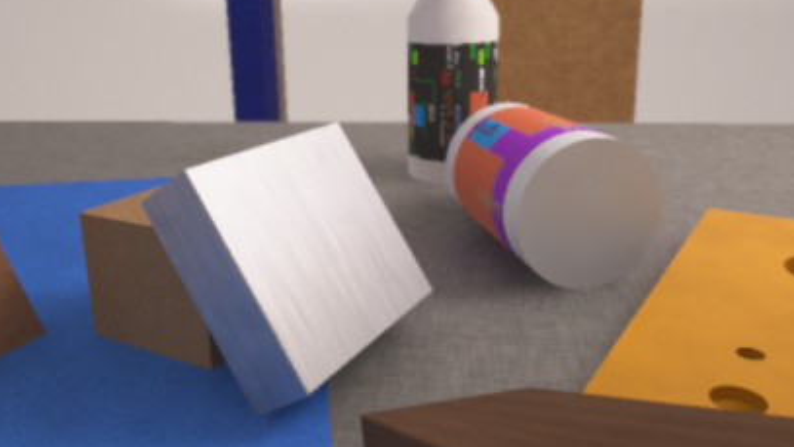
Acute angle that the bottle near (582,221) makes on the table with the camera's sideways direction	76 deg
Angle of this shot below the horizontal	18 deg
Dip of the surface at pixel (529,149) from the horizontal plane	38 deg
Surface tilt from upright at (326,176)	33 deg
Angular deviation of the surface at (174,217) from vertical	0 deg
